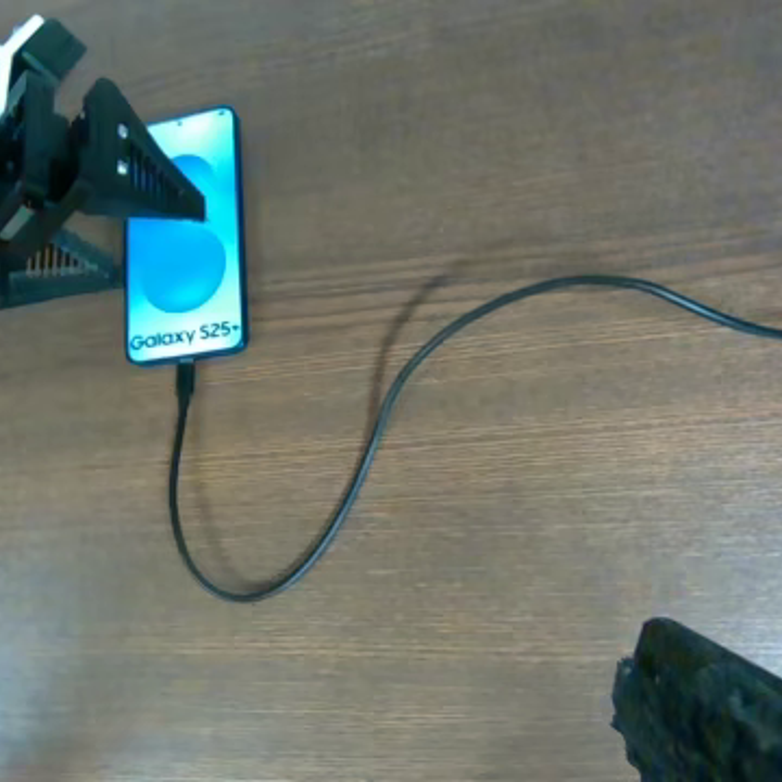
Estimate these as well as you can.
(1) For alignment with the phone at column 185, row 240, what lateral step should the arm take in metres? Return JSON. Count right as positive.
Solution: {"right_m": -0.070}
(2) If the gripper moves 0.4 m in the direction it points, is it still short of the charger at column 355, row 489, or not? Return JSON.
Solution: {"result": false}
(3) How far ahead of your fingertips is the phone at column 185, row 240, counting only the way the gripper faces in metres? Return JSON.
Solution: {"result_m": 0.350}
